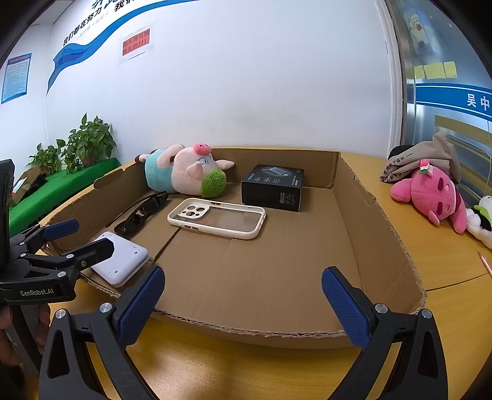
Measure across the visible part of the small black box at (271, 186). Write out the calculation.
Actual size ≈ 9.9 cm
Endpoints: (241, 182), (301, 190)
Apparent size = sqrt((301 - 241)^2 + (190 - 182)^2) = 61 px
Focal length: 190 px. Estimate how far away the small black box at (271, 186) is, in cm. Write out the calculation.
Distance from the camera = focal length * actual size / apparent size = 190 * 9.9 / 61 = 30.8 cm
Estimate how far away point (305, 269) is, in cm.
20.3
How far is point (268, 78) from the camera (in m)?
0.696
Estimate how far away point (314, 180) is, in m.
0.383
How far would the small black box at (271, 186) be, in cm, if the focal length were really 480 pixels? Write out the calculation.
Distance from the camera = focal length * actual size / apparent size = 480 * 9.9 / 61 = 77.9 cm
